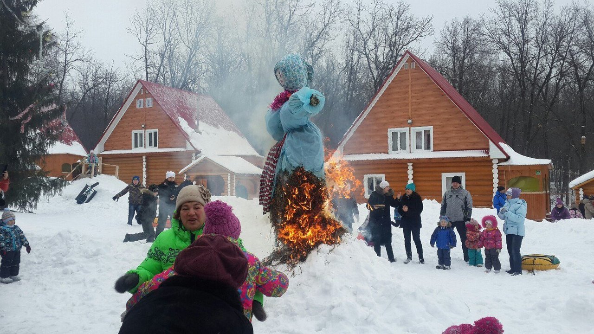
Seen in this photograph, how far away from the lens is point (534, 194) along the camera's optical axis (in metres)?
17.6

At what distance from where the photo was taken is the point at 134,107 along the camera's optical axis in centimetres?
2566

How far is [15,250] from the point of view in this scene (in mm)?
7023

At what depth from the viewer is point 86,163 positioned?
23.6m

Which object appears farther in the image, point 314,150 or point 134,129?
point 134,129

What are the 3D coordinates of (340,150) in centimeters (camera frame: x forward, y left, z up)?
(2017, -201, 74)

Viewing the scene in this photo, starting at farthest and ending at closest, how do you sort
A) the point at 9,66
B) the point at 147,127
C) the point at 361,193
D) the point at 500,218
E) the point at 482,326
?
the point at 147,127, the point at 361,193, the point at 9,66, the point at 500,218, the point at 482,326

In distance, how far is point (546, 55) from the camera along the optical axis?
3038 centimetres

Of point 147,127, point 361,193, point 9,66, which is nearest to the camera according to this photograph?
point 9,66

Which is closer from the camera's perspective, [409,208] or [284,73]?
[284,73]

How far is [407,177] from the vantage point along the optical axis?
19.3m

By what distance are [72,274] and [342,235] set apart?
468cm

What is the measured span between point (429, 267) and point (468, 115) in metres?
11.3

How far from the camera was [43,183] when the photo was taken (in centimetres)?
1314

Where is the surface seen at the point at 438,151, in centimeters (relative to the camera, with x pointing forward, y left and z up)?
(1875, -608, 65)

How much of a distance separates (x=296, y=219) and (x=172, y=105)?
22.2 m

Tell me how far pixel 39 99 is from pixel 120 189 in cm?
880

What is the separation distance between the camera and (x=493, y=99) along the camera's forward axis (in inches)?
1385

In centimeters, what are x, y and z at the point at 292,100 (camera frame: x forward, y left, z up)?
(468, 5, 71)

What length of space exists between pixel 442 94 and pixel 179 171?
13517mm

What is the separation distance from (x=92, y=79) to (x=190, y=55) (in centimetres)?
1312

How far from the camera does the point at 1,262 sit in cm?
704

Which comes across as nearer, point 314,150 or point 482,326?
point 482,326
